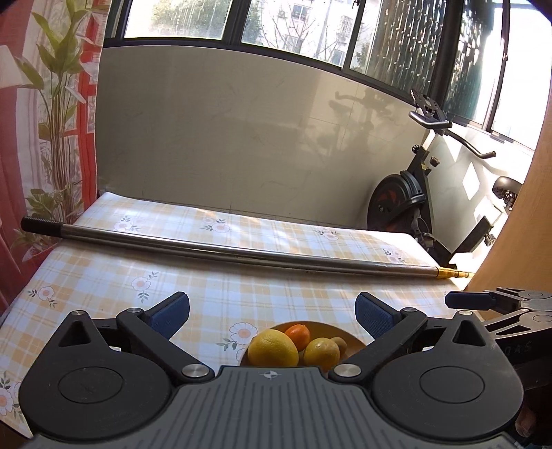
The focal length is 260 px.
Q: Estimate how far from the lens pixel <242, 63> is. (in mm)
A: Looks like 1211 mm.
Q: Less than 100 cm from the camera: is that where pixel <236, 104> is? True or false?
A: false
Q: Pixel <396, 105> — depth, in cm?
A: That's 140.2 cm.
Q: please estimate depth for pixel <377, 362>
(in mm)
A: The depth is 63 mm.
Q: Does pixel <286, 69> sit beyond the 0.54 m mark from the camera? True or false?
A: true
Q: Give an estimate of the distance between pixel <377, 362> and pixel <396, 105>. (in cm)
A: About 178.5 cm, straight-line.
